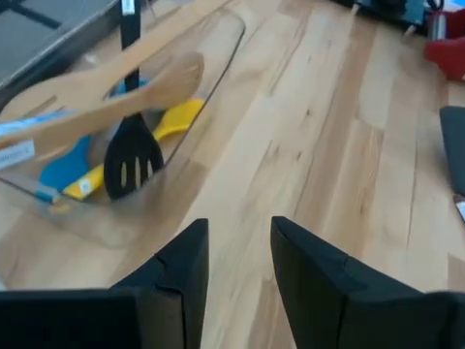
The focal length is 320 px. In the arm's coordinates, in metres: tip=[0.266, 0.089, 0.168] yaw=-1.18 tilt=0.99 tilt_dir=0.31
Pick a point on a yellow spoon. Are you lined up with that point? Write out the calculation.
Yellow spoon: at (178, 116)
Going straight down, the gripper lands at: (200, 332)
Gap right in the picture ≈ -0.032 m
Gap up in the picture ≈ 0.218 m
Picture right, in the arm's axes = (cos(yaw), sin(yaw)) = (cos(-1.18), sin(-1.18)) = (0.381, -0.925)
Picture up, in the arm's axes = (-sin(yaw), cos(yaw)) = (0.925, 0.381)
Move = gap right × picture right + gap up × picture up = -0.032 × (0.381, -0.925) + 0.218 × (0.925, 0.381) = (0.189, 0.113) m
Goal = tip + move = (0.266, 0.089) + (0.189, 0.113) = (0.455, 0.202) m
Length of the move = √(0.189² + 0.113²) = 0.220 m
Lined up (within 0.02 m)? 0.220 ≥ 0.02, so no
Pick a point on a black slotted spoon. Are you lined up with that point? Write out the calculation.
Black slotted spoon: at (133, 156)
Going straight down, the gripper lands at: (200, 332)
Gap right in the picture ≈ -0.071 m
Gap up in the picture ≈ 0.143 m
Picture right, in the arm's axes = (cos(yaw), sin(yaw)) = (cos(-1.18), sin(-1.18)) = (0.381, -0.925)
Picture up, in the arm's axes = (-sin(yaw), cos(yaw)) = (0.925, 0.381)
Move = gap right × picture right + gap up × picture up = -0.071 × (0.381, -0.925) + 0.143 × (0.925, 0.381) = (0.105, 0.120) m
Goal = tip + move = (0.266, 0.089) + (0.105, 0.120) = (0.371, 0.209) m
Length of the move = √(0.105² + 0.120²) = 0.159 m
Lined up (within 0.02 m)? 0.159 ≥ 0.02, so no
